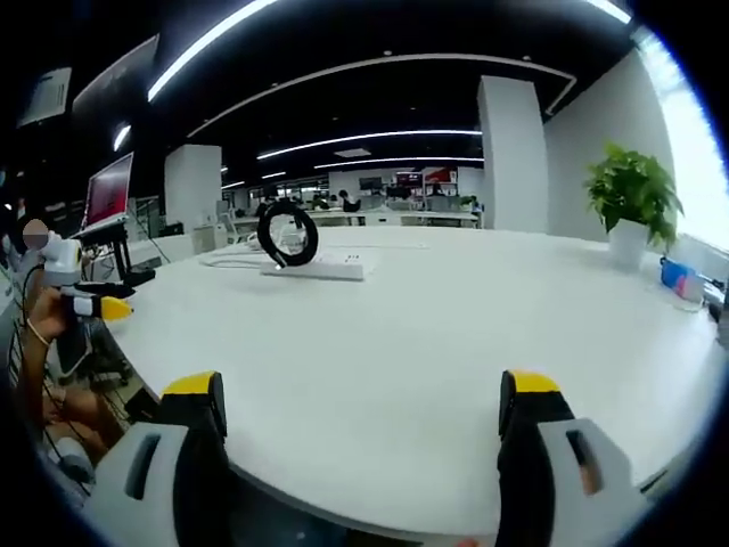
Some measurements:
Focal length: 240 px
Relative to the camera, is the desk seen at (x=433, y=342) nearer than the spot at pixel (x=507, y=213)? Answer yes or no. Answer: Yes
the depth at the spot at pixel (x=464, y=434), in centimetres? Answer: I'd say 9.6 cm.
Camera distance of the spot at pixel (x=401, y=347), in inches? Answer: Looks like 7.4 in.
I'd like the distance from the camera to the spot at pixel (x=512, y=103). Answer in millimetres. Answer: 2037 mm, roughly.
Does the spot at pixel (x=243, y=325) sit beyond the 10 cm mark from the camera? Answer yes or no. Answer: Yes
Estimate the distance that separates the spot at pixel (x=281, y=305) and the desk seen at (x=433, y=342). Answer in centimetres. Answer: About 18.0 cm.
